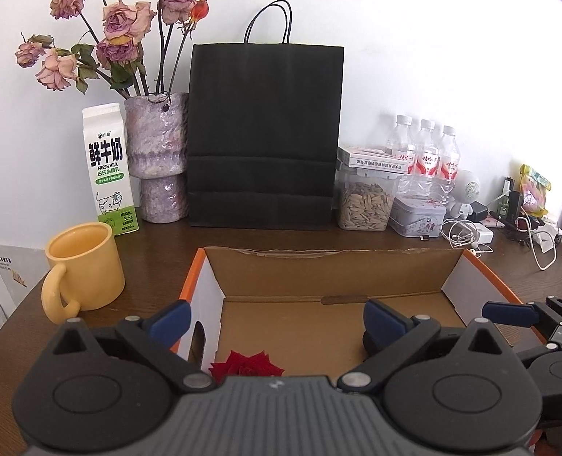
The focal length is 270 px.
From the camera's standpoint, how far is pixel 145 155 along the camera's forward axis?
411 millimetres

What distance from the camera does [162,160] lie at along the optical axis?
16.75 inches

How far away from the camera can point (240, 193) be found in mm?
463

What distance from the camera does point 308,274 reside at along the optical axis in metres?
0.294

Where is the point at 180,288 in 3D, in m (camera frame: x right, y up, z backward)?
(-0.126, -0.076, -0.318)

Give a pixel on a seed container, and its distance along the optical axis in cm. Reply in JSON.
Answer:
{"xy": [365, 203], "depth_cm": 47.2}

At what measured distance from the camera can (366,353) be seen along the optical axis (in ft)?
0.788

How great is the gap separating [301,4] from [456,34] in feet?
1.246

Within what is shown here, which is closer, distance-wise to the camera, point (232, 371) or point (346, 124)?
point (232, 371)

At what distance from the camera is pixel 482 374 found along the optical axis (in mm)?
49

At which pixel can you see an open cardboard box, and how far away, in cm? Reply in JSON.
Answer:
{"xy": [334, 256], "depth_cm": 28.7}

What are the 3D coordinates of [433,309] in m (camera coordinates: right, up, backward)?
(0.193, -0.102, -0.293)

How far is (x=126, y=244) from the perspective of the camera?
0.405 m

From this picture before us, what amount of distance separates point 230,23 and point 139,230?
446mm

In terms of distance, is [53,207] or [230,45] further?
[53,207]

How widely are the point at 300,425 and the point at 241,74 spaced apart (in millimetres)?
456

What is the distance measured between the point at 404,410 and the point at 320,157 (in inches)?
16.76

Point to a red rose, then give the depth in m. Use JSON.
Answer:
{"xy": [247, 365], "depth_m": 0.187}

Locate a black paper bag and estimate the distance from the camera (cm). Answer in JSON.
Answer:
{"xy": [265, 138], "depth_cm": 42.9}

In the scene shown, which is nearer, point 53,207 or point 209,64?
point 209,64

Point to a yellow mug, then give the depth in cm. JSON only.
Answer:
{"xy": [85, 268], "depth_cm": 23.8}

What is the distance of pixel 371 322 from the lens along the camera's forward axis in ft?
0.406

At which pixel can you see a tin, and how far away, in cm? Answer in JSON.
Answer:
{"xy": [417, 216], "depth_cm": 46.9}
